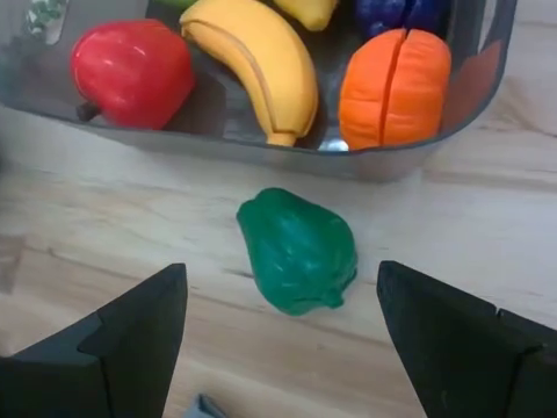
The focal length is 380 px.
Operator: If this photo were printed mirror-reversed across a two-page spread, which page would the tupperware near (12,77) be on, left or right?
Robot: Right
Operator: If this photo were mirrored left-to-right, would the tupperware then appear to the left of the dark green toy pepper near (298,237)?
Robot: No
